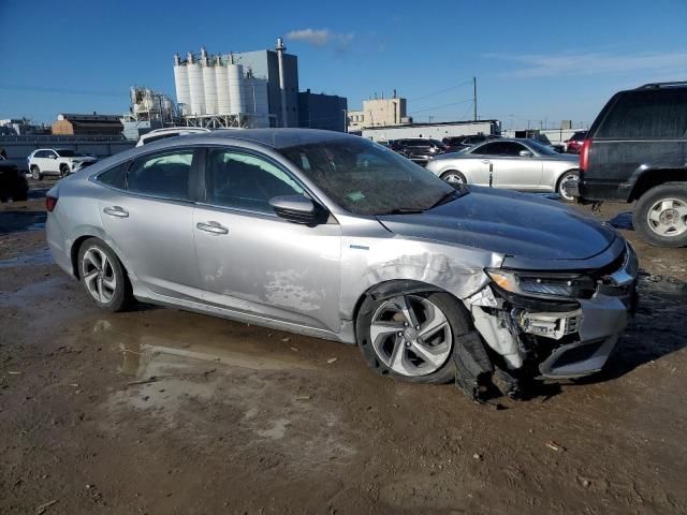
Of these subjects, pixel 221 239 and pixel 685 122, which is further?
pixel 685 122

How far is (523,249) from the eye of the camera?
306 cm

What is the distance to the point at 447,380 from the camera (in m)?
3.29

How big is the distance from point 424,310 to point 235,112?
208 ft

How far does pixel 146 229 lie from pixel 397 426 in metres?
2.58

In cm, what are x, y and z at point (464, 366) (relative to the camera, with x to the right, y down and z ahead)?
(68, 62, 303)

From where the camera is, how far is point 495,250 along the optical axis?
3.05 m

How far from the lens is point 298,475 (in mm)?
2584

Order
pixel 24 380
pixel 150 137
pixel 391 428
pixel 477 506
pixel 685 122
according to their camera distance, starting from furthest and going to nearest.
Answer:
pixel 150 137 → pixel 685 122 → pixel 24 380 → pixel 391 428 → pixel 477 506

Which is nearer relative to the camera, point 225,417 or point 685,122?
point 225,417

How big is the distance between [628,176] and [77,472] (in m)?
6.57

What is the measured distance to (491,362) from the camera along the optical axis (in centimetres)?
302

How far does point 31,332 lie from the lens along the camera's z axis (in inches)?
184

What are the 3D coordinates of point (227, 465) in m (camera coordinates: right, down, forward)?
(-0.58, 1.04, 2.68)

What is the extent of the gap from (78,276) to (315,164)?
106 inches

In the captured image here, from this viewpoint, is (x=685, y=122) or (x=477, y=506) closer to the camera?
(x=477, y=506)

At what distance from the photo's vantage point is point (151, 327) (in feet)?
15.3

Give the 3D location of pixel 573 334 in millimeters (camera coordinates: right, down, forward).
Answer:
(1278, 426, 2977)

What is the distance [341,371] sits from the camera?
368cm

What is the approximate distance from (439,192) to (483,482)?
2.32 m

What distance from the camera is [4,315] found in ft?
16.8

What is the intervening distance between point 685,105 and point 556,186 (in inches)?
220

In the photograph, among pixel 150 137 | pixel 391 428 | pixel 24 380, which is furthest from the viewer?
pixel 150 137
